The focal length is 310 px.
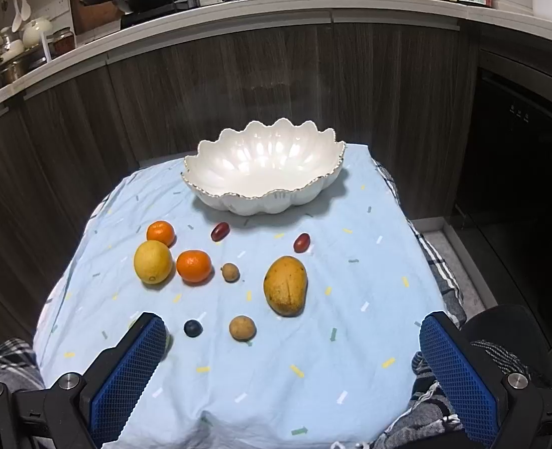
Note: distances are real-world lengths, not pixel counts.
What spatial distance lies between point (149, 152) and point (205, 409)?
756 mm

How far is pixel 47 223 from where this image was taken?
85.5 centimetres

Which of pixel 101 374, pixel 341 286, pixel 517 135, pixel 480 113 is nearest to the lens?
pixel 101 374

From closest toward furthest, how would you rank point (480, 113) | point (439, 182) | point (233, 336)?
point (233, 336)
point (480, 113)
point (439, 182)

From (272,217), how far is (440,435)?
15.09 inches

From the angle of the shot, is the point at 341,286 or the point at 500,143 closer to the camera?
the point at 341,286

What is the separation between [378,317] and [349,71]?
627mm

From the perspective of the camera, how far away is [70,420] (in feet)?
0.17

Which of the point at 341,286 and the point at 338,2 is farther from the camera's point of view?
the point at 338,2

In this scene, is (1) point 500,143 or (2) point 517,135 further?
(1) point 500,143

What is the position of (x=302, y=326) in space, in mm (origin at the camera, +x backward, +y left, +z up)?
(-324, -28, -111)

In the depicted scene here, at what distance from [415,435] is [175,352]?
256mm

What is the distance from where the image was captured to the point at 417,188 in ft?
3.05

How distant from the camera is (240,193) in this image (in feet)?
1.78

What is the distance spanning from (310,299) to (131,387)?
0.29 meters

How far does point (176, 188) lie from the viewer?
23.38 inches

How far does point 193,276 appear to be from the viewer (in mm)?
382

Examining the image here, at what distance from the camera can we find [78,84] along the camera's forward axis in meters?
0.68

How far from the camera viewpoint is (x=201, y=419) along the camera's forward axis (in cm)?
24.6

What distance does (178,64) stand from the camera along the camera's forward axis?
0.68 metres

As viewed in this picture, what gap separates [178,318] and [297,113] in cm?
61.3

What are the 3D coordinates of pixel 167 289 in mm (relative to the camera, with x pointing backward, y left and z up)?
(-392, 146, -86)

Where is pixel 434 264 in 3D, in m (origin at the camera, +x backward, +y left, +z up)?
(-0.366, -0.206, -0.053)
